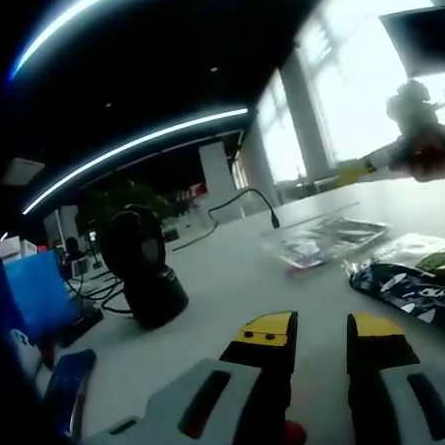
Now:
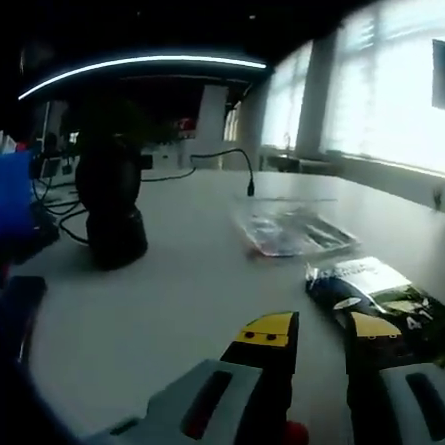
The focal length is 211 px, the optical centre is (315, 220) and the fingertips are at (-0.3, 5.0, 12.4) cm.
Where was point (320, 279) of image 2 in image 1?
[361, 271]
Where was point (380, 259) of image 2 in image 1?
[418, 232]
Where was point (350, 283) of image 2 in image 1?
[392, 263]
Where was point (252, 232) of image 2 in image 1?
[285, 254]
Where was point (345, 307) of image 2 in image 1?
[392, 286]
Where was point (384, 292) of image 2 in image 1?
[429, 259]
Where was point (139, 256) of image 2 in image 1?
[182, 309]
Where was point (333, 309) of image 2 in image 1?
[380, 292]
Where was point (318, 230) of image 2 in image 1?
[348, 231]
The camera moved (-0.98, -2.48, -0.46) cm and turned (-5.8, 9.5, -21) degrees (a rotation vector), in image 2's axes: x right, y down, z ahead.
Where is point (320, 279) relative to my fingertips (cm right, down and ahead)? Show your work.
In image 1: (361, 271)
Lens distortion: small
With the camera's turn undone = (361, 271) rotated by (5.8, -9.5, 21) degrees = (309, 255)
Disparity in y = 255 − 279 = -24 px
Pixels from centre = 255 − 220 = 35 px
Depth = (focal length × move down − pixels from centre × move ahead) / disparity = (211 × (-2.48) − 35 × (-0.46)) / (-24) = (-523.28 − (-16.1)) / (-24) = -507.18 / (-24) = 21.1 cm
Right of the camera = (x − centre x) × depth / focal length = (320 − 315) × 21.1 / 211 = 0.5 cm
Down from the camera = (y − centre y) × depth / focal length = (279 − 220) × 21.1 / 211 = 5.9 cm
From the fingertips = (right, down, depth) − fingertips = (0.5, 5.9, 21.1) − (-0.3, 5.0, 12.4) = (0.8, 0.9, 8.7) cm
Between the fingers? no
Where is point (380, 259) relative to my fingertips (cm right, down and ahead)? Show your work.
In image 1: (418, 232)
Lens distortion: too large to triangulate
Depth ≈ 28.5 cm
Right of the camera ≈ 9.2 cm
Down from the camera ≈ 5.5 cm
From the fingertips = (right, down, depth) − fingertips = (9.2, 5.5, 28.5) − (-0.3, 5.0, 12.4) = (9.5, 0.5, 16.1) cm
Between the fingers? no
